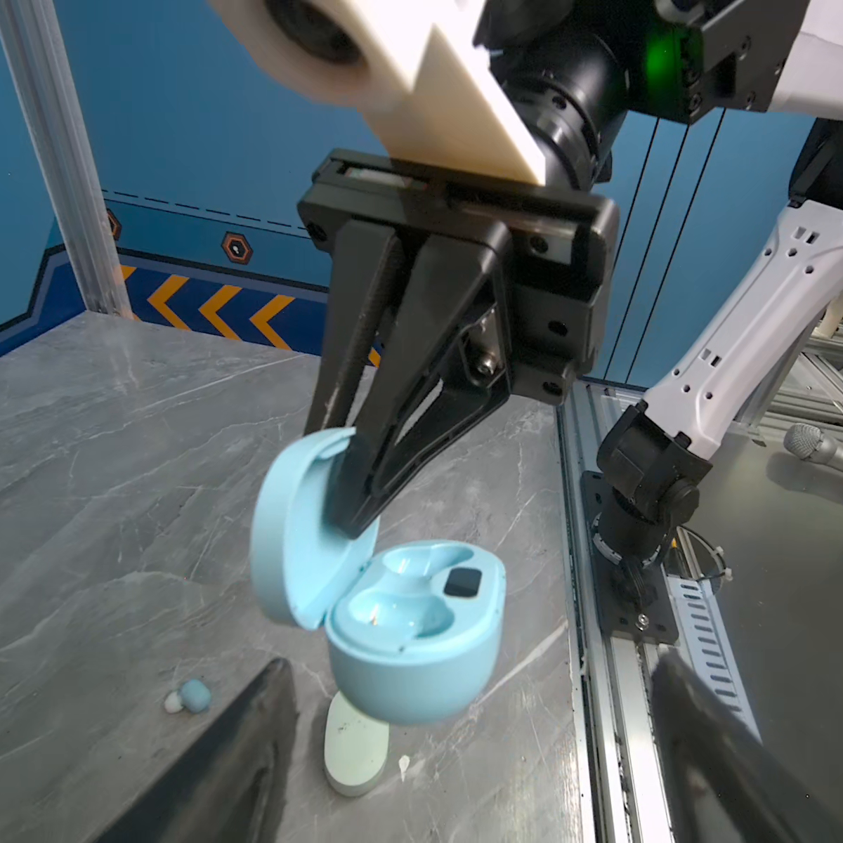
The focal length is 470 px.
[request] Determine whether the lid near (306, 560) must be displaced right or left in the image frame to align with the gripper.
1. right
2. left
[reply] 1.
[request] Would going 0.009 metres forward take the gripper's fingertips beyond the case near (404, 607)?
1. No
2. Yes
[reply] 1.
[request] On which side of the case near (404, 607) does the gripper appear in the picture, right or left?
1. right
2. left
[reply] 1.
